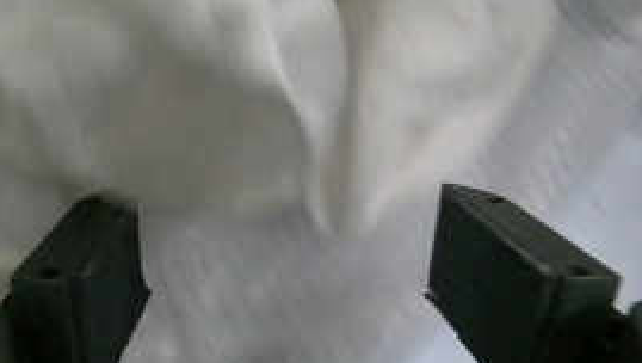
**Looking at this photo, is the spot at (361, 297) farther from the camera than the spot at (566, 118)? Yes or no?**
no

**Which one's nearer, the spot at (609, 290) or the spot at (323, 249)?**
It's the spot at (609, 290).

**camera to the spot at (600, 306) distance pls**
It's roughly 0.07 metres from the lens.

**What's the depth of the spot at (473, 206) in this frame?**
Roughly 0.09 metres.

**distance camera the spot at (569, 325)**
The spot at (569, 325) sits about 0.07 metres away.

